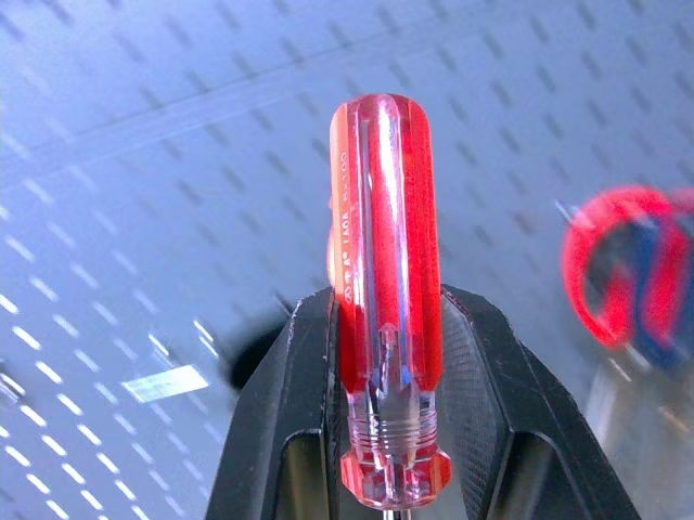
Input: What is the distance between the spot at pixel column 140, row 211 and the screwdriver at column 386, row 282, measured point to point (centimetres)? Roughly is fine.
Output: 19 centimetres
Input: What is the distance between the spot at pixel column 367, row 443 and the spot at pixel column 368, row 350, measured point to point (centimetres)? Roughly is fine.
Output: 2 centimetres
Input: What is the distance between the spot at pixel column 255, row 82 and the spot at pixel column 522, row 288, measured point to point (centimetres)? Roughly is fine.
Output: 19 centimetres
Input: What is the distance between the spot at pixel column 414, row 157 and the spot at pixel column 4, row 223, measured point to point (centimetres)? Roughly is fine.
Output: 25 centimetres
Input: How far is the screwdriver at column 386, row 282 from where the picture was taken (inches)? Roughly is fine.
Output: 3 inches
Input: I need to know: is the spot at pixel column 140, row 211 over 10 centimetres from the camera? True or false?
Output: true
